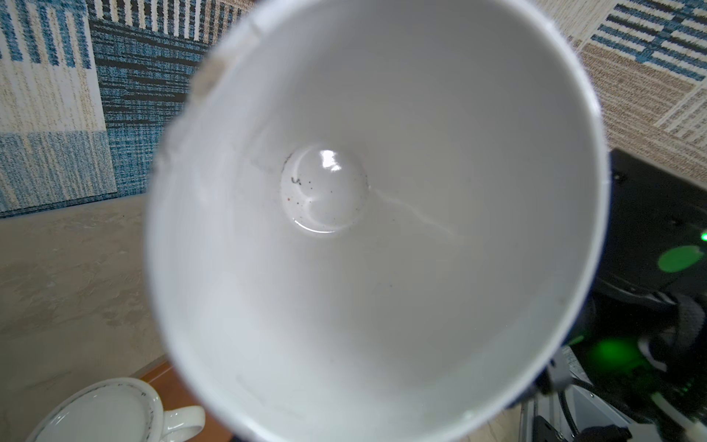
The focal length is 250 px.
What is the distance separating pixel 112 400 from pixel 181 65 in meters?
0.43

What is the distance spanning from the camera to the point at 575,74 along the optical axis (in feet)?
0.14

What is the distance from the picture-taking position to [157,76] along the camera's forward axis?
1.303 feet

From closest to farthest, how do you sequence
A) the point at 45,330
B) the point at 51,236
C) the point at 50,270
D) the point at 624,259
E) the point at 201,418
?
the point at 624,259 → the point at 201,418 → the point at 45,330 → the point at 50,270 → the point at 51,236

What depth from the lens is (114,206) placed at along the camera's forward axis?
0.42 m

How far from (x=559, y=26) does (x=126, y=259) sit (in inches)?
31.89

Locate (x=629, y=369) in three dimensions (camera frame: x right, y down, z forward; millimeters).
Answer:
(169, 85, 144)

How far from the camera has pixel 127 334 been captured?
0.30 meters

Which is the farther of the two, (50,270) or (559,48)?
(50,270)

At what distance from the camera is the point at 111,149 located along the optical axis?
1.344 feet

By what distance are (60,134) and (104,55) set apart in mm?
126

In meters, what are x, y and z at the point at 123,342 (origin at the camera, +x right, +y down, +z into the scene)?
(-0.258, 0.145, 0.296)

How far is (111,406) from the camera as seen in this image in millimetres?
198

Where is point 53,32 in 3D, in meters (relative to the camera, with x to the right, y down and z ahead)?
(-0.346, -0.204, 0.298)

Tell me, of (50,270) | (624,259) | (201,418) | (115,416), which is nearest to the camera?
(624,259)

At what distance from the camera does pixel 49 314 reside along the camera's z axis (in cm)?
28.8

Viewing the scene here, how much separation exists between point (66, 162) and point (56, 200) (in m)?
0.07

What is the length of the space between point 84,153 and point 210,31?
270mm

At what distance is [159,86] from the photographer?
407 mm

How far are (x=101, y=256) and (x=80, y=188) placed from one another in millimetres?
140

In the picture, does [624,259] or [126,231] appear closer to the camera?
[624,259]

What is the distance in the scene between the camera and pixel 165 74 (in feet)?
1.32

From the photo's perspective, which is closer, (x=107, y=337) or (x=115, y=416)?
(x=115, y=416)
